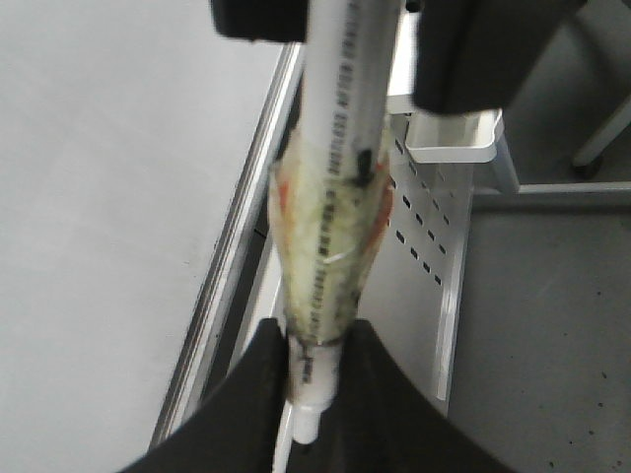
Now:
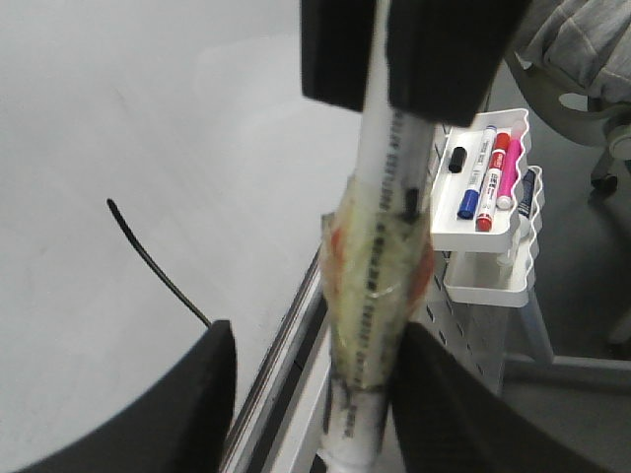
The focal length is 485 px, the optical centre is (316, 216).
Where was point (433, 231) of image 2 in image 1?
[390, 91]
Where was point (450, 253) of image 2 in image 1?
[411, 113]
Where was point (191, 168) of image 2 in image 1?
[36, 91]
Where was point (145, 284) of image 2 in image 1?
[6, 266]
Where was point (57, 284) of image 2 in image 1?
out of view
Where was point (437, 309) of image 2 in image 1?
[400, 175]
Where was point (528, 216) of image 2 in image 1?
hidden
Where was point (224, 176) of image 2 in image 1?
[93, 92]
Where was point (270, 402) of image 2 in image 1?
[215, 339]
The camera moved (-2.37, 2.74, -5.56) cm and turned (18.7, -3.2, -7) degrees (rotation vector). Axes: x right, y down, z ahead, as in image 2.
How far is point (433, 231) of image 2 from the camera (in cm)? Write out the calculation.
Match in image 1: (390, 91)
Lens distortion: small
Corrected for the turn = (390, 91) rotated by (-18.7, 3.2, 7) degrees = (421, 263)
Parallax in y = 263 − 231 = 32 px
Pixels from centre = 263 − 216 = 47 px
Depth = (focal length × move down − pixels from centre × move ahead) ÷ parallax = (485 × 2.74 − 47 × (-5.56)) ÷ 32 = (1328.9 − (-261.32)) ÷ 32 = 1590.22 ÷ 32 = 49.7 cm
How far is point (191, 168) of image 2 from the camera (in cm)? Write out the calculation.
Match in image 1: (36, 91)
Lens distortion: small
Corrected for the turn = (36, 91) rotated by (-18.7, 3.2, 7) degrees = (88, 224)
Parallax in x = 88 − 191 = -103 px
Pixels from centre = 88 − 316 = -228 px
Depth = (focal length × move right − pixels from centre × move ahead) ÷ parallax = (485 × (-2.37) − (-228) × (-5.56)) ÷ (-103) = (-1149.45 − 1267.68) ÷ (-103) = -2417.13 ÷ (-103) = 23.5 cm
